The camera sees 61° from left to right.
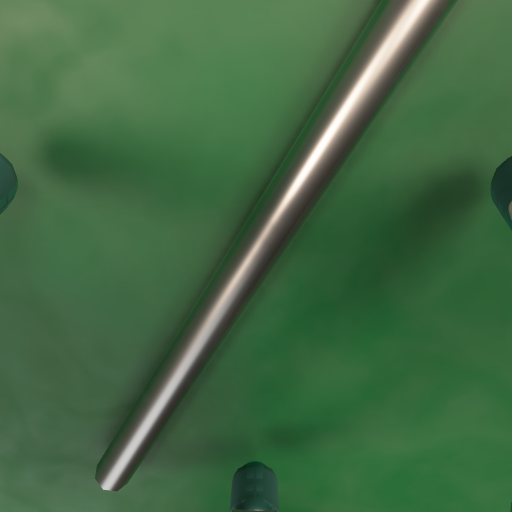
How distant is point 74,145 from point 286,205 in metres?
0.068

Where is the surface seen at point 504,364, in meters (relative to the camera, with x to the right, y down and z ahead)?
(0.101, 0.044, 0.175)

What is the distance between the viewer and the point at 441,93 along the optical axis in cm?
12.6

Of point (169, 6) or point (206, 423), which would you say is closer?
point (169, 6)

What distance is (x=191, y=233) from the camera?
5.80 inches

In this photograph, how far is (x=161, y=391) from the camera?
162 mm

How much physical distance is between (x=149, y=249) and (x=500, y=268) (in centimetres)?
12.4

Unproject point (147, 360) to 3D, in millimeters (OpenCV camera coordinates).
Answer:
(-44, 42, 174)

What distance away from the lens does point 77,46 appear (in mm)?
120

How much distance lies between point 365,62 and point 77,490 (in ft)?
0.745

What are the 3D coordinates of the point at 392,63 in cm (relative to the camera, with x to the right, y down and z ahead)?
(3.4, -4.8, 10.8)

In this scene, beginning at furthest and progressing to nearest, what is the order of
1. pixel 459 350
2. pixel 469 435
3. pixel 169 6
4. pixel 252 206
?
pixel 469 435 → pixel 459 350 → pixel 252 206 → pixel 169 6

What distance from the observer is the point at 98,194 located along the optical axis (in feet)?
0.461

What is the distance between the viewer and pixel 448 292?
0.521 feet

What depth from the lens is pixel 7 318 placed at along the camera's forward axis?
0.164 metres

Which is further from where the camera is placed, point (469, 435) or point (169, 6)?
point (469, 435)

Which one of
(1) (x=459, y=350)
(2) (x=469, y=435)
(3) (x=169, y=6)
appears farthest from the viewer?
(2) (x=469, y=435)

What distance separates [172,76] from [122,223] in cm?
5.1

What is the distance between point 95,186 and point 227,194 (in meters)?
0.043

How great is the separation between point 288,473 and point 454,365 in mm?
94

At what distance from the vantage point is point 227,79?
124 mm

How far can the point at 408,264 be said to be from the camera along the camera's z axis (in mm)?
153

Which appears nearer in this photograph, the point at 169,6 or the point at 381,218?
the point at 169,6
